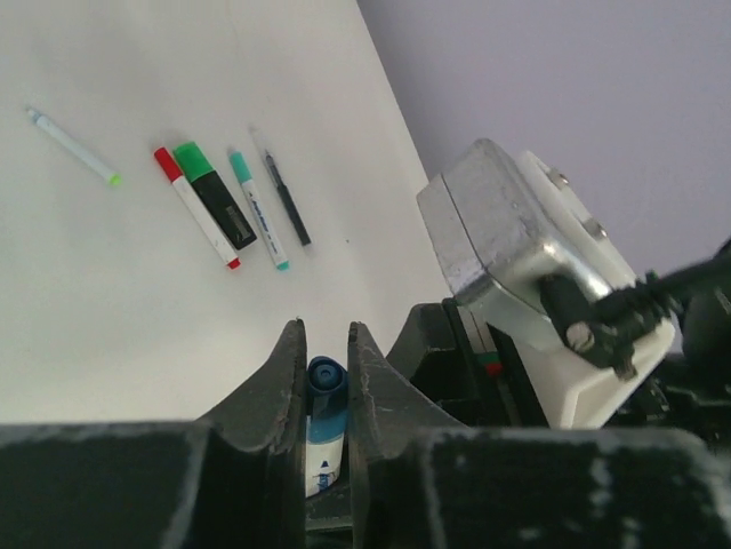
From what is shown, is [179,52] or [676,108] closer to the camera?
[179,52]

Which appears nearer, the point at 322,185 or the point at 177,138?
the point at 177,138

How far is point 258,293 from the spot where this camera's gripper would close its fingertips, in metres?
0.299

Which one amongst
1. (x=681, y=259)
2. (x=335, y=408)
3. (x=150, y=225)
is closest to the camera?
(x=335, y=408)

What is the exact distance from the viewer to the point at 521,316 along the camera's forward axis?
0.371ft

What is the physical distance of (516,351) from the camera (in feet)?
0.496

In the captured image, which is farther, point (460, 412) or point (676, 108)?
point (676, 108)

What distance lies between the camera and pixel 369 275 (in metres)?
0.525

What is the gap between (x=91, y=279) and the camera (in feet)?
1.150

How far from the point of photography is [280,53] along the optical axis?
0.534m

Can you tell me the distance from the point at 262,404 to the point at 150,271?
33.3 centimetres

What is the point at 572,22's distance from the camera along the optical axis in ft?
1.835

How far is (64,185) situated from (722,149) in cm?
58.6

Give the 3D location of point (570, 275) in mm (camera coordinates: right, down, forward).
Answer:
(44, 0, 108)

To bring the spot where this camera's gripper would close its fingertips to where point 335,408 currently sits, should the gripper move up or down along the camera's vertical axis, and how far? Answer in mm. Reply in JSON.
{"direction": "down", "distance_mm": 19}

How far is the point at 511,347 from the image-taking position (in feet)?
0.500

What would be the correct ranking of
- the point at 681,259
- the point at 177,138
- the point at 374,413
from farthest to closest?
the point at 681,259, the point at 177,138, the point at 374,413

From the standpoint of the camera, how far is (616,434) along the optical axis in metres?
0.035

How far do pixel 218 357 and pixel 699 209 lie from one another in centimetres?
48.7

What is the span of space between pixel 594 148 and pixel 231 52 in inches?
16.15

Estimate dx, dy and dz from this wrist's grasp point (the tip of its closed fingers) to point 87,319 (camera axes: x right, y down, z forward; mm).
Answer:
(-191, 15, 193)

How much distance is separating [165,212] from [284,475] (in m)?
0.376

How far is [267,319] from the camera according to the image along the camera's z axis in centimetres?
43.5

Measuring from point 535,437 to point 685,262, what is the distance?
58.6 cm

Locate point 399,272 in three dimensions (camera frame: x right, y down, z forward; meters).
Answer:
(0.037, -0.002, 0.553)

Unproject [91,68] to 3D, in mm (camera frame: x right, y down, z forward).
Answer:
(-229, -172, 394)

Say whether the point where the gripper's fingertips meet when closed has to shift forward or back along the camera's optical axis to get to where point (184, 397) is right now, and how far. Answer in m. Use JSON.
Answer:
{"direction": "forward", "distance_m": 0.221}
